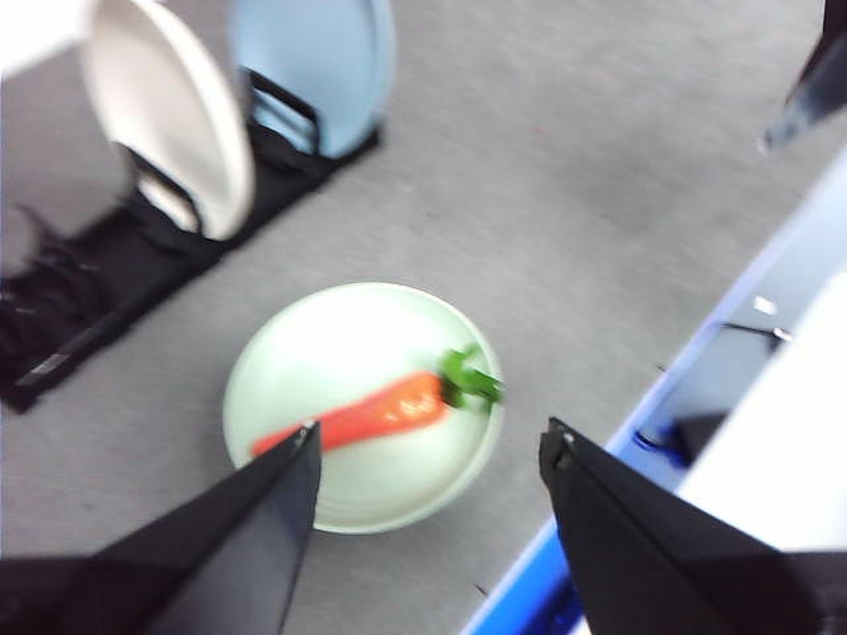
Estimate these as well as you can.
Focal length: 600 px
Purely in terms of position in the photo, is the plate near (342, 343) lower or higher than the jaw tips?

higher

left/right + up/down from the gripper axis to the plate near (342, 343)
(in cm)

left 7.5 centimetres and down 12.1 centimetres

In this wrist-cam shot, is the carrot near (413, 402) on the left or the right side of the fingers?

left

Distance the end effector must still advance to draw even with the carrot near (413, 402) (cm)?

29.2 centimetres

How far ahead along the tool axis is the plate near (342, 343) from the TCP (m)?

0.342 metres

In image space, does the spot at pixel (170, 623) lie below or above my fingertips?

below

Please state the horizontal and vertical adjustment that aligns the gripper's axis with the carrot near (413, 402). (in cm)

left 1.5 centimetres and down 14.9 centimetres

